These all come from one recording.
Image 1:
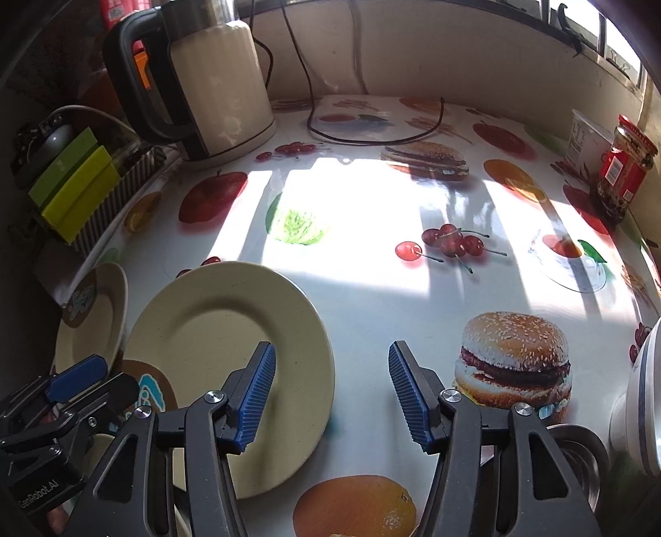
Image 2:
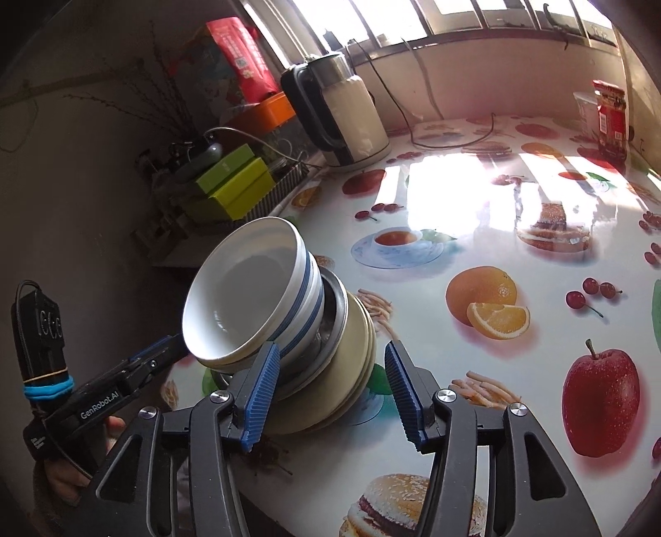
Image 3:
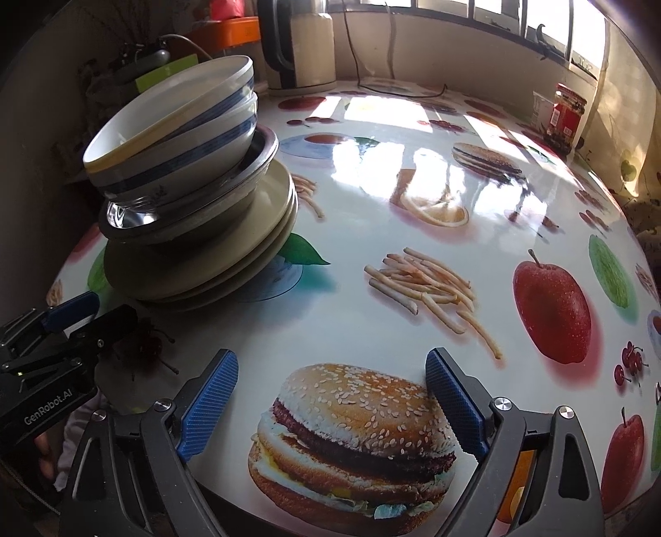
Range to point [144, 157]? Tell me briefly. Around 7.4 cm.
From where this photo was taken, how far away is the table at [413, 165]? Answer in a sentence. The camera is 21.4 cm from the table at [413, 165].
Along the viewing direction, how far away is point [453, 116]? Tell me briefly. Somewhere near 31.0 cm.
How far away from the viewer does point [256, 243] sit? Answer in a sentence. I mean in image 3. Point [256, 243] sits about 12.3 cm away.
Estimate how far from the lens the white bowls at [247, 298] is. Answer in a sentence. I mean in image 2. I'd say 18.7 cm.
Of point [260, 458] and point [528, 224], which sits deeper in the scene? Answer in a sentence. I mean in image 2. Point [528, 224] sits farther back.
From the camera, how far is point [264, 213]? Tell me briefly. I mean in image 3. 13.7 cm or so.
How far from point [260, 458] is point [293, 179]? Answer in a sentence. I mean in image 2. It's about 53.9 cm.
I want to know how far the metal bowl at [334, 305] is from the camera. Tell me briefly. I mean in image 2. About 17.5 cm from the camera.
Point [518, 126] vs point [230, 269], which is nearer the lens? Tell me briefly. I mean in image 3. Point [230, 269], by the look of it.
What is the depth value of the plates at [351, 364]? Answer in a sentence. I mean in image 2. The depth is 17.1 cm.
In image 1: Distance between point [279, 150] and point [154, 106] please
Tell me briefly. Roughly 16.0 cm.
